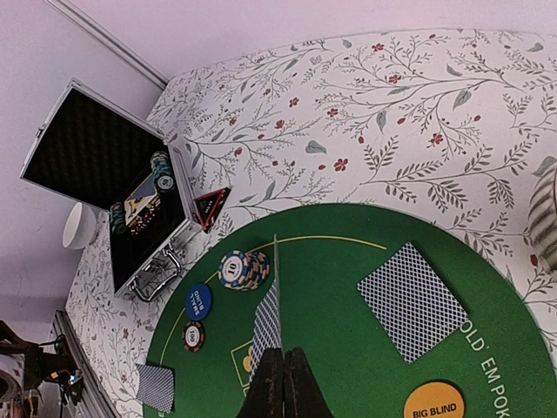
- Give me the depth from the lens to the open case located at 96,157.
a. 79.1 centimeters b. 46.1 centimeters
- b
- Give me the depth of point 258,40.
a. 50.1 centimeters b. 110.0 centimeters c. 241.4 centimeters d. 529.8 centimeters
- a
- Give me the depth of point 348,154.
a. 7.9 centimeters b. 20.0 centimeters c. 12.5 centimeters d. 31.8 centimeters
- d
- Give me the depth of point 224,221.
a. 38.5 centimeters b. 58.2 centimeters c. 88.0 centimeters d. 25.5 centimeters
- a
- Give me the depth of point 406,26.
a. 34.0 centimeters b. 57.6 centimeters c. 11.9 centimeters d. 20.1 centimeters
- a
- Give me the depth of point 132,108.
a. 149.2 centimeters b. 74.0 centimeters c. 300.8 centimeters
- b
